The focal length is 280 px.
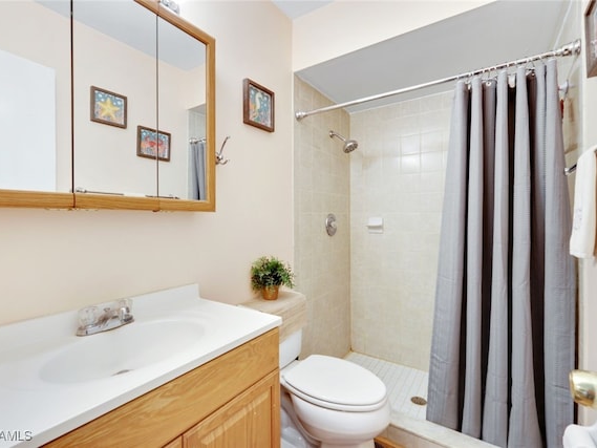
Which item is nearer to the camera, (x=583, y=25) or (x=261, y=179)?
(x=583, y=25)

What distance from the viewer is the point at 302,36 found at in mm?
1828

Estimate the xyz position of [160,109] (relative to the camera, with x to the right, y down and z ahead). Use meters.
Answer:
(-0.55, -0.45, 1.12)

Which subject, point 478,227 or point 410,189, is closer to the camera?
point 478,227

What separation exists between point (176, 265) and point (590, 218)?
137 cm

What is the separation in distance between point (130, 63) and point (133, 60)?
2cm

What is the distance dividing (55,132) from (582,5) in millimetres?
1887

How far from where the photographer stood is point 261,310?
1339 millimetres

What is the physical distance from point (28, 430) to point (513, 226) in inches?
68.2

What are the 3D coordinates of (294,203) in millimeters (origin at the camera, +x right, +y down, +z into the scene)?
(-28, -137, 1866)

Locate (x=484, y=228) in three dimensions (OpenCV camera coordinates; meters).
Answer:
(0.95, 0.02, 1.46)

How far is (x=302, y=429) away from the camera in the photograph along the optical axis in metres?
1.32

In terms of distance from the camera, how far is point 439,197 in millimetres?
2165

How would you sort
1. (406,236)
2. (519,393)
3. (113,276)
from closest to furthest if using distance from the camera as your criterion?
1. (113,276)
2. (519,393)
3. (406,236)

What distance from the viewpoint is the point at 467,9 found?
1.33 metres

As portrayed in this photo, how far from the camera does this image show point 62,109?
2.81 ft

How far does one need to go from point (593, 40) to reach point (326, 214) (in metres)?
1.56

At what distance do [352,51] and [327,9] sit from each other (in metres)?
0.34

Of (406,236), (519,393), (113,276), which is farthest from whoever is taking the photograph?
(406,236)

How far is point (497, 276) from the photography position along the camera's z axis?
1.34 m

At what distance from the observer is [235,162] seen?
1.46 m

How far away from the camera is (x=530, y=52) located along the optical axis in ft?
5.34

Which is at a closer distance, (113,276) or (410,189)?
(113,276)
